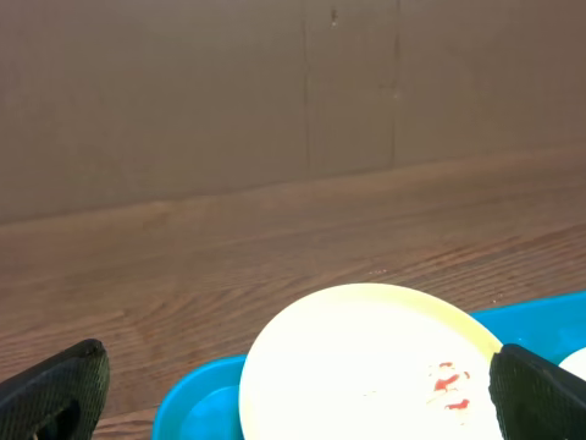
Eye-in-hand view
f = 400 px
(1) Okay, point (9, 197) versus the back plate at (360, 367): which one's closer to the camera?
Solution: back plate at (360, 367)
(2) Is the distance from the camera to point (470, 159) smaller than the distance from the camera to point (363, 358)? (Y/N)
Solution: N.
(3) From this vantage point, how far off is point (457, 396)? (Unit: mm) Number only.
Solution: 262
